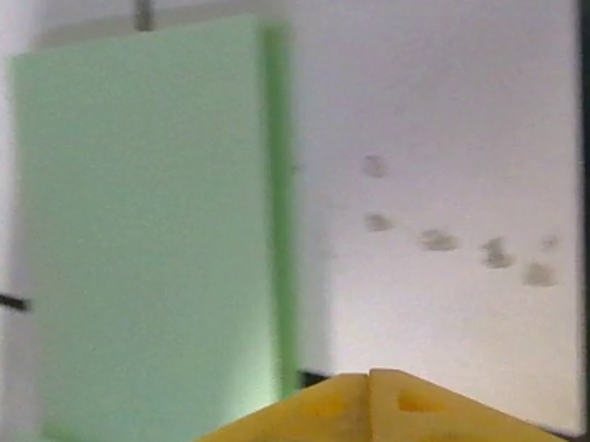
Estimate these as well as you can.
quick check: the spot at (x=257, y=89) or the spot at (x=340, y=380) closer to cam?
The spot at (x=340, y=380).
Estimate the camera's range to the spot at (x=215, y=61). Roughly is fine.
Approximately 13 cm.
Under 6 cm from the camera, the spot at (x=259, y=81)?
No.
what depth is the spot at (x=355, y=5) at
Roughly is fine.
Approximately 11 cm.
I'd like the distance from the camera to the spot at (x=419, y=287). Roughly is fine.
Approximately 11 cm.
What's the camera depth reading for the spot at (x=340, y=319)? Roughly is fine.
Approximately 12 cm.
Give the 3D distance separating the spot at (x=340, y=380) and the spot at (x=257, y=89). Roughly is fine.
Approximately 6 cm.
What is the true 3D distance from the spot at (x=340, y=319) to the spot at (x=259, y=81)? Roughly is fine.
Approximately 5 cm.
